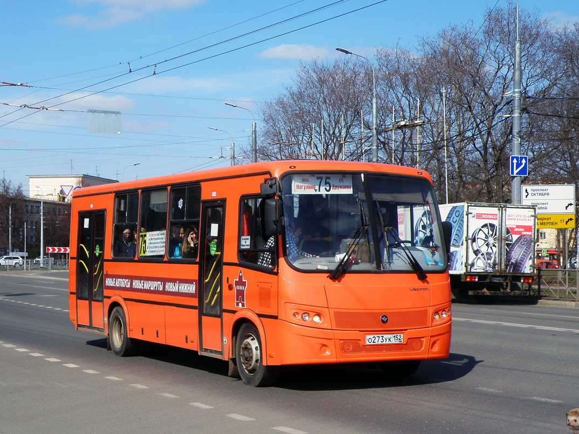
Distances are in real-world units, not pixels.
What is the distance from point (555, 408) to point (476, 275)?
636 inches

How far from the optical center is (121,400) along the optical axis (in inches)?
303

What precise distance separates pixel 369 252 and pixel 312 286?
798mm

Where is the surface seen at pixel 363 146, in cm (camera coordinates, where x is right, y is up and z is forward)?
(452, 431, 4370)

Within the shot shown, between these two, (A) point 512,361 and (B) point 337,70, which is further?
(B) point 337,70

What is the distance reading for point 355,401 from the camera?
7.51 m

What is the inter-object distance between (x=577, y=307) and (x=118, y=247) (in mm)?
15975

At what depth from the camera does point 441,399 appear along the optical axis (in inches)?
299

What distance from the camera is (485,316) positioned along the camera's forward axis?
18.1 meters

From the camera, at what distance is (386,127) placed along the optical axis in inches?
1724

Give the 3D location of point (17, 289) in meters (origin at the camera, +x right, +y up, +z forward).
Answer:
(-12.52, -3.33, 32.88)

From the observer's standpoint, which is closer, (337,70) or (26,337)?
(26,337)

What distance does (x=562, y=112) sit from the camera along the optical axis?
37454mm

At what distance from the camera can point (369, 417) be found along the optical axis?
22.0 ft

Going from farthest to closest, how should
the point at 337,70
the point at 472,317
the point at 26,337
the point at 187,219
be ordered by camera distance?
the point at 337,70, the point at 472,317, the point at 26,337, the point at 187,219

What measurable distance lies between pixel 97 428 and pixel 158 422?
0.55m

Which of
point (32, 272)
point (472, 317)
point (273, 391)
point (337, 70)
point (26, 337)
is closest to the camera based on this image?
point (273, 391)

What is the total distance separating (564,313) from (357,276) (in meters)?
13.4

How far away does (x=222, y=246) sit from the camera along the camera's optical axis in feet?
29.7

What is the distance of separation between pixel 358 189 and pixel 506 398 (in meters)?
2.80

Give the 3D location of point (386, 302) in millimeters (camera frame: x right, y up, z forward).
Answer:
(1073, -949, 7988)

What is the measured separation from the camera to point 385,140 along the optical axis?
43.5 m

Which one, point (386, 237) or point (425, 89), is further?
point (425, 89)
